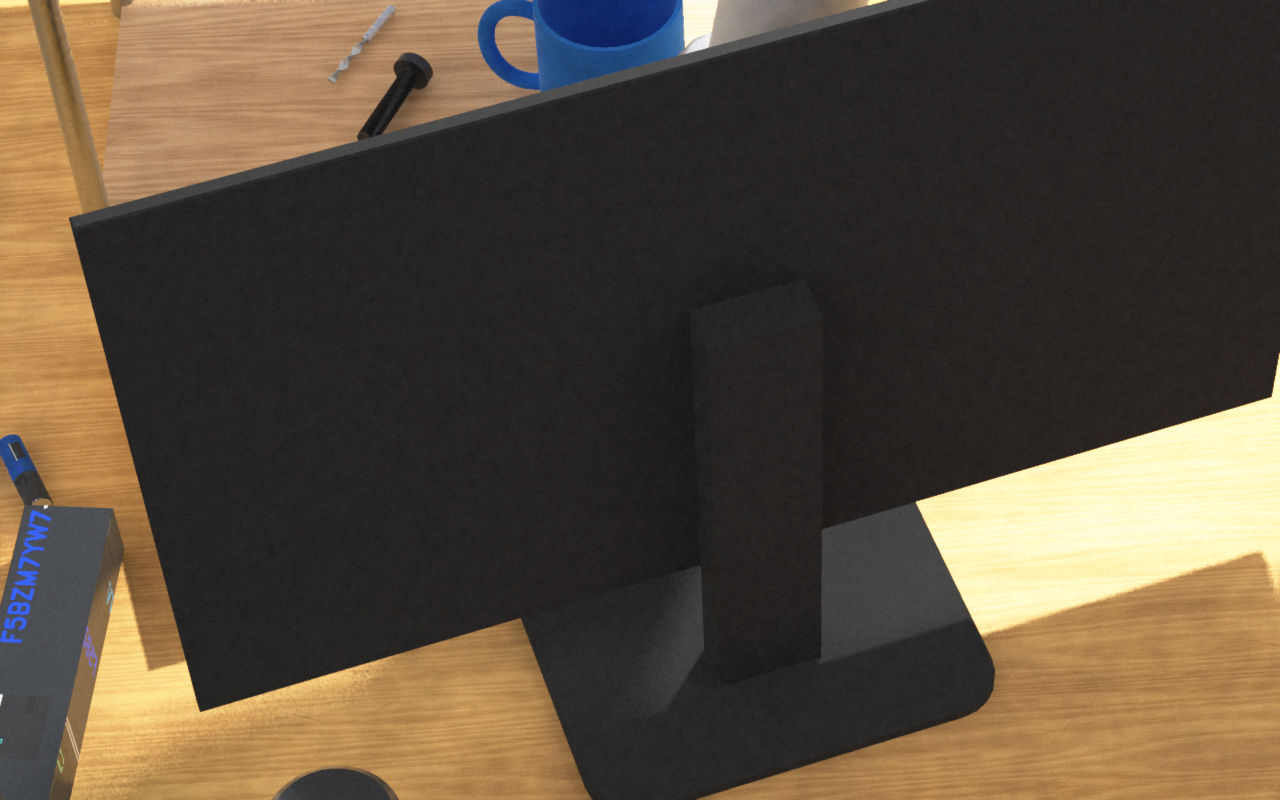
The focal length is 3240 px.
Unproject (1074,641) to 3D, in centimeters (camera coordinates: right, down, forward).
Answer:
(22.5, 12.5, 168.0)

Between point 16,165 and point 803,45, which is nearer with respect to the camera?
point 803,45

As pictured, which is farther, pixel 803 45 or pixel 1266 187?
pixel 1266 187

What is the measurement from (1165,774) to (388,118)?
0.607 meters

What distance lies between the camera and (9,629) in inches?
65.53

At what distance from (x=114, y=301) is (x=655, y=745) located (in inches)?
16.96

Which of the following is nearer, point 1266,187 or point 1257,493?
point 1266,187

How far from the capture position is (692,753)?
1634 mm

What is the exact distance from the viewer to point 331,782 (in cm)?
150.0

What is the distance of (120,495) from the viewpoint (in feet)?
5.789

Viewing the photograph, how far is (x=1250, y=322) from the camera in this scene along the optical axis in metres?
1.615

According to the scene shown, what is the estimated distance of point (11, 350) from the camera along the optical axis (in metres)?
1.832

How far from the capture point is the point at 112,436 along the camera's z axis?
5.874 feet

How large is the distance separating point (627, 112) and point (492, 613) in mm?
334

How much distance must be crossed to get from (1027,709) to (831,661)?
0.337ft

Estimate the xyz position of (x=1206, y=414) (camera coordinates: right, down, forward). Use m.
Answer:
(0.291, 0.007, 1.664)

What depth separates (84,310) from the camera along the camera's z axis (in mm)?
1849
